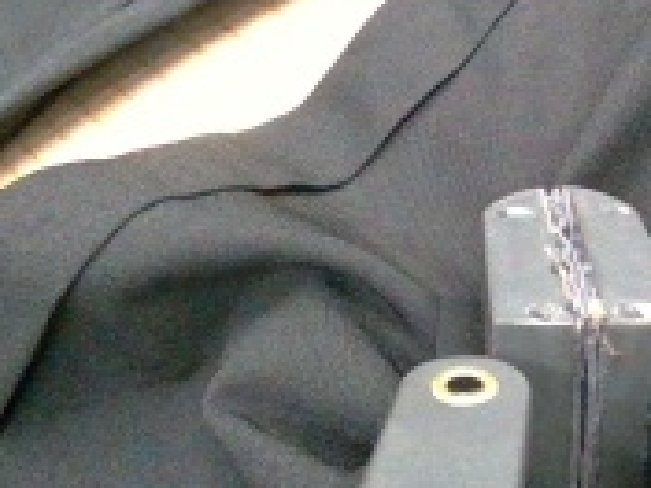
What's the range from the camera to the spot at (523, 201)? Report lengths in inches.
4.8
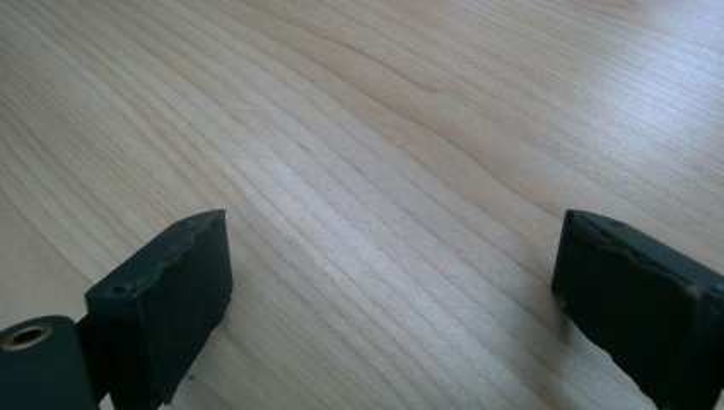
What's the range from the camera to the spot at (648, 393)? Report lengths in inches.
2.5
